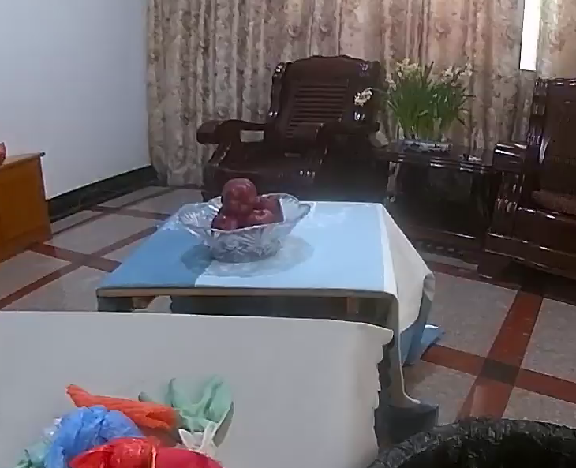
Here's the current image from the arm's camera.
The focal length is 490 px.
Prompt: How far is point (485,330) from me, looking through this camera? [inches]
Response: 63.9 inches.

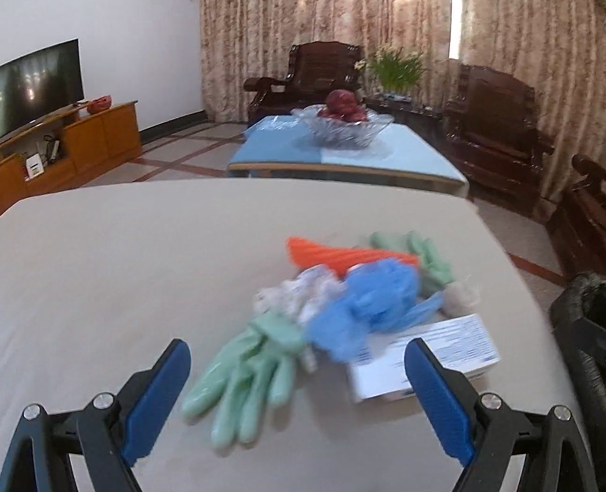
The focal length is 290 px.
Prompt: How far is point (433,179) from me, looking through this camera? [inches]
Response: 24.4 inches.

